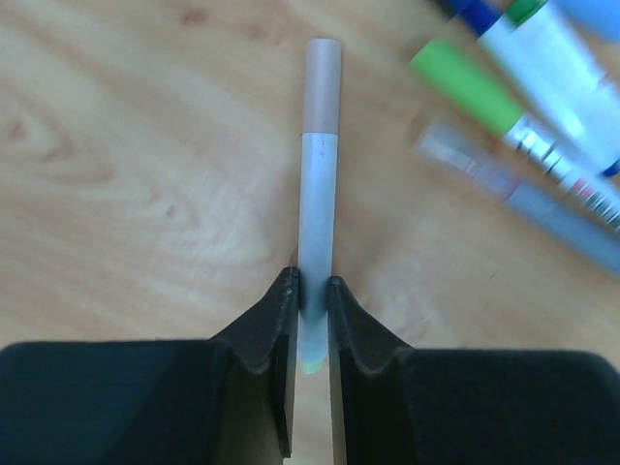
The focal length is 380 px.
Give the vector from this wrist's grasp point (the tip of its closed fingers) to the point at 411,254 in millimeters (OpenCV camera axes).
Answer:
(39, -11, 1)

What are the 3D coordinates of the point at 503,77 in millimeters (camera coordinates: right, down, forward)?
(67, -57, 135)

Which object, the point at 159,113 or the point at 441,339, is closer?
the point at 159,113

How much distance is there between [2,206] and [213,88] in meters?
0.094

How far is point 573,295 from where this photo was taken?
0.155 meters

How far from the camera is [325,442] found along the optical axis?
17.0 centimetres

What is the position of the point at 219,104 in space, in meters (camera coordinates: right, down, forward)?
(-0.035, -0.048, 0.137)

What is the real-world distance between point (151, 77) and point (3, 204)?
77mm

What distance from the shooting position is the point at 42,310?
15.4 cm

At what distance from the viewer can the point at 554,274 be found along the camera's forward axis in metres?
0.153

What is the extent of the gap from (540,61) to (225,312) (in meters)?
0.147

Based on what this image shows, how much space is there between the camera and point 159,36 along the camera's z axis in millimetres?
131

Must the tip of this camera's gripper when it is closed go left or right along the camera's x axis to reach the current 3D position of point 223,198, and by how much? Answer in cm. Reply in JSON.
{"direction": "left", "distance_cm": 3.5}

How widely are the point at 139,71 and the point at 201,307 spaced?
9.2cm

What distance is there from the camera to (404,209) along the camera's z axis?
0.479ft

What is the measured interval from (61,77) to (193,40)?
0.050 m

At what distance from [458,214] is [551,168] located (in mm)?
35

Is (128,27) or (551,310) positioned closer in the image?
(128,27)

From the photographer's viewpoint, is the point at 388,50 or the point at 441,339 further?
the point at 441,339

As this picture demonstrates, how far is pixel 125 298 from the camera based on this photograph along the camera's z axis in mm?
153

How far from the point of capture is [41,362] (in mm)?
33

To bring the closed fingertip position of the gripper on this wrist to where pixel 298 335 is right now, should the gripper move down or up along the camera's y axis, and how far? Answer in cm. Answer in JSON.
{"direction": "down", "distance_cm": 2.0}

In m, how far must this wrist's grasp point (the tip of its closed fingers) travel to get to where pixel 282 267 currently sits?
0.014

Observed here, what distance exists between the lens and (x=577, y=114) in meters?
0.129

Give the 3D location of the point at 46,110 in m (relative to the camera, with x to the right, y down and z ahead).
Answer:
(-0.098, -0.046, 0.136)
